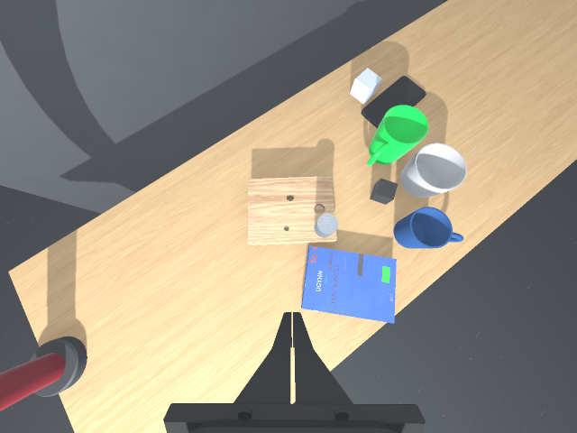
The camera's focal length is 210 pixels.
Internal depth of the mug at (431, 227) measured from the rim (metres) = 0.07
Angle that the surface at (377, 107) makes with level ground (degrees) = 0
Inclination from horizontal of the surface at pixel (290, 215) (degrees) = 0
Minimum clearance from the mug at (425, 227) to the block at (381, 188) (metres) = 0.04
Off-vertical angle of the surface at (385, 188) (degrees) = 90
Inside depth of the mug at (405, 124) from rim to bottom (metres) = 0.09
